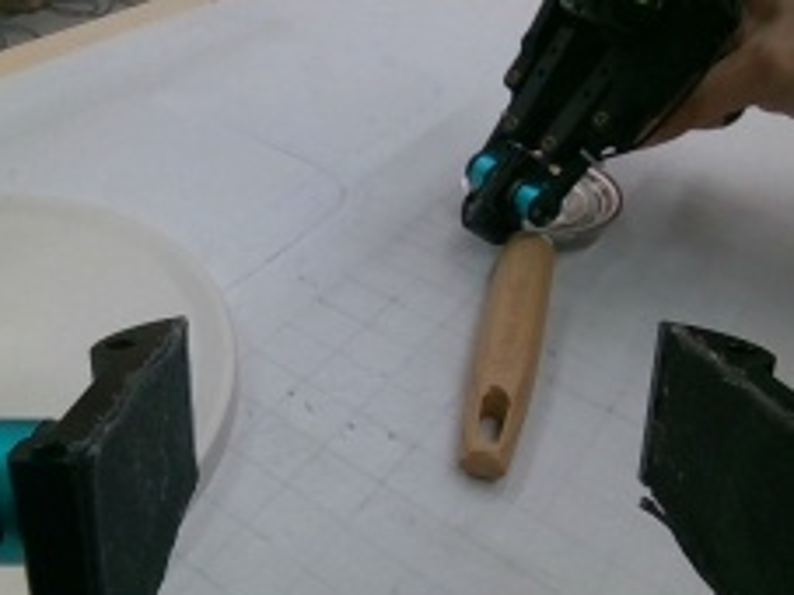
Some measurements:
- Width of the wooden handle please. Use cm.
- 2.1cm
